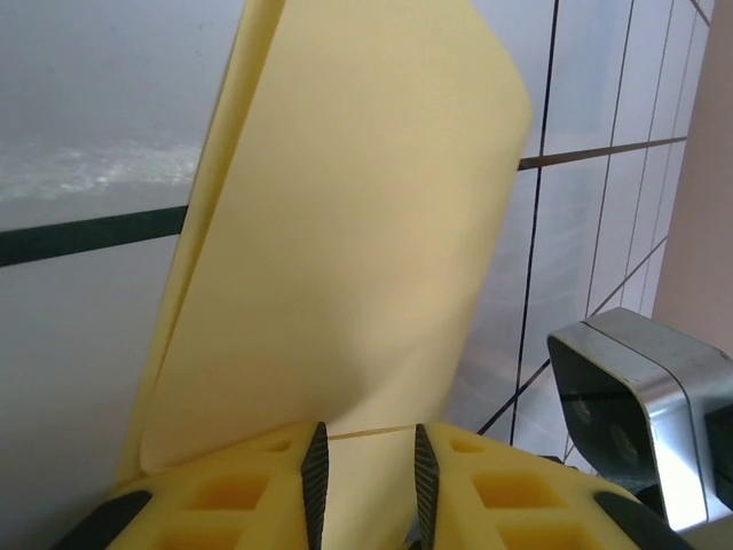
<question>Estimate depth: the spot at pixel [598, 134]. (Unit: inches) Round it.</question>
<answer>roughly 9 inches</answer>
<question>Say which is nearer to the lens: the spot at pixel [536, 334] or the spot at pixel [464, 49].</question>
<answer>the spot at pixel [464, 49]</answer>
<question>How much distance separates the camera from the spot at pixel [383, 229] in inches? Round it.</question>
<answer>roughly 4 inches</answer>
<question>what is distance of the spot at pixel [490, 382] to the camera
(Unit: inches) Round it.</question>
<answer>roughly 7 inches</answer>
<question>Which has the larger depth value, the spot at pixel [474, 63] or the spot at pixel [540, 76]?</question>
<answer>the spot at pixel [540, 76]</answer>
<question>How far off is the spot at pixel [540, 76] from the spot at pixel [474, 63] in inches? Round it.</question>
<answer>roughly 2 inches</answer>
